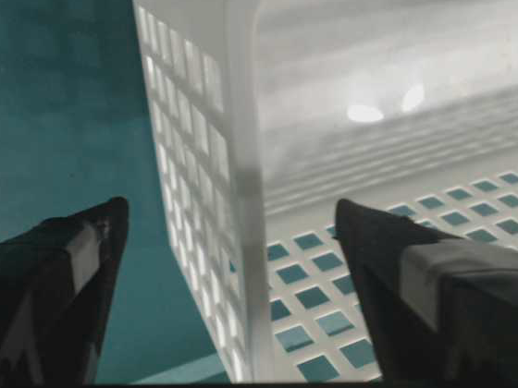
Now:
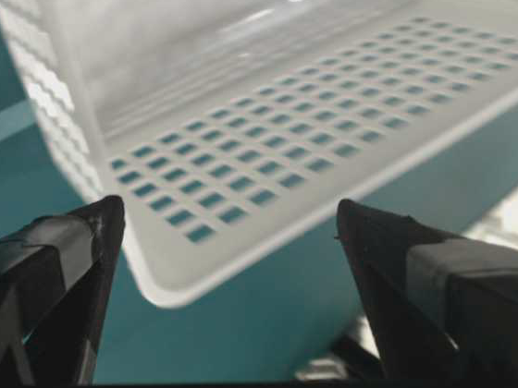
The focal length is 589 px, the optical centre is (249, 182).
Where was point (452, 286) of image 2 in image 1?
on the gripper
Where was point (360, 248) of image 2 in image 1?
on the gripper
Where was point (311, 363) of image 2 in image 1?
out of view
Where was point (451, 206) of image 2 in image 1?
out of view
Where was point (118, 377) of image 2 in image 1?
out of view
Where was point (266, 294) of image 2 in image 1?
out of view
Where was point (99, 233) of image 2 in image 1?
on the gripper
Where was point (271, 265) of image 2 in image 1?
out of view
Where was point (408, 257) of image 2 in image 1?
on the gripper
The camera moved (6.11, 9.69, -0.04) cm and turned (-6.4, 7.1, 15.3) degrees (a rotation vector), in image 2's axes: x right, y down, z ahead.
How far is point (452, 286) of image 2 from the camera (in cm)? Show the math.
Same point in image 1: it moves with the camera, so can't triangulate
Depth ≈ 9.6 cm
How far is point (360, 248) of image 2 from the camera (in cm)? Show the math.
Same point in image 1: it moves with the camera, so can't triangulate
Depth ≈ 15.0 cm
